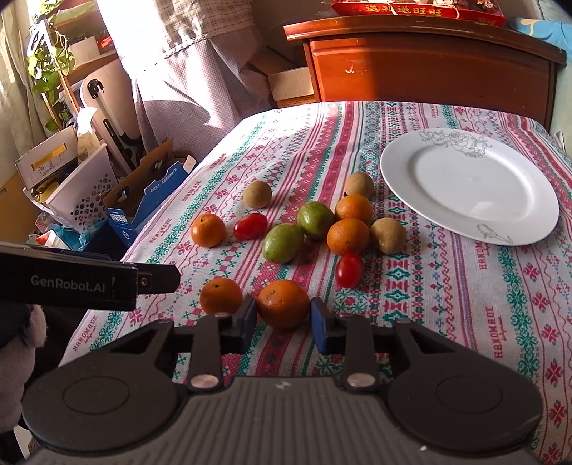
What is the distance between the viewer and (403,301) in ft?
0.521

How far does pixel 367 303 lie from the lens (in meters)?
0.165

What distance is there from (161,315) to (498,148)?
0.409m

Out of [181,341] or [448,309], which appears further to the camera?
[448,309]

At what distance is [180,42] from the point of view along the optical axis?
445 millimetres

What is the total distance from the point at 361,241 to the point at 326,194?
0.092 m

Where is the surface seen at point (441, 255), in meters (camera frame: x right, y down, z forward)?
(0.121, 0.011, 0.177)

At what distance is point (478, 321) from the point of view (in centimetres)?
13.2

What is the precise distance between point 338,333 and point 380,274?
0.099 meters

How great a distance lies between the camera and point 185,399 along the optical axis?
0.163ft

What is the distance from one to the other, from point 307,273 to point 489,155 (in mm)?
269

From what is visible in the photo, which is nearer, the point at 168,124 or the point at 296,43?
the point at 168,124

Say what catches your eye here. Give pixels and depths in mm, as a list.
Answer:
- white plate [465,186]: 215 mm
- patterned tablecloth [447,286]: 157 mm
- lone orange [207,230]: 231 mm
- red cherry tomato [250,225]: 233 mm

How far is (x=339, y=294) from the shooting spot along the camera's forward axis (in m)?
0.179

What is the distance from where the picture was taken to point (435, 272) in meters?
0.168

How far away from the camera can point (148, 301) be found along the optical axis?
0.672ft

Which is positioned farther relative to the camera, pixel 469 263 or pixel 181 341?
pixel 469 263

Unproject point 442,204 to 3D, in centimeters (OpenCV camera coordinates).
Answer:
(14.2, -3.2, 20.4)
